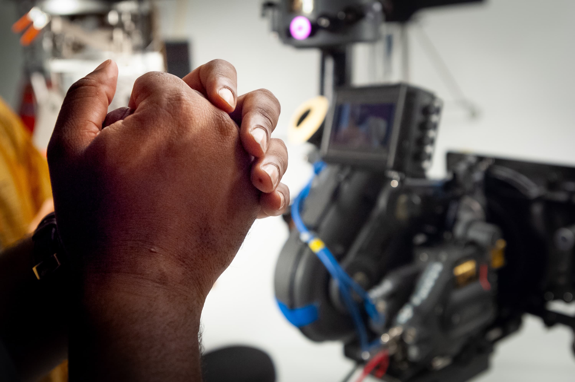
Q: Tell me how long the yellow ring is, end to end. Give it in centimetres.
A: 8.7
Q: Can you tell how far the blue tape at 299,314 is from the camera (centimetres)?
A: 101.4
